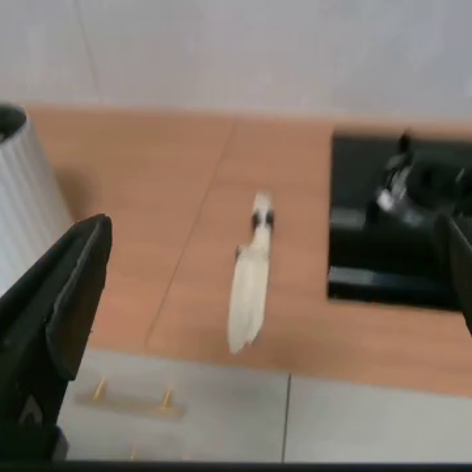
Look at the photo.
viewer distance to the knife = 0.521 metres
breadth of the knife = 0.042 metres
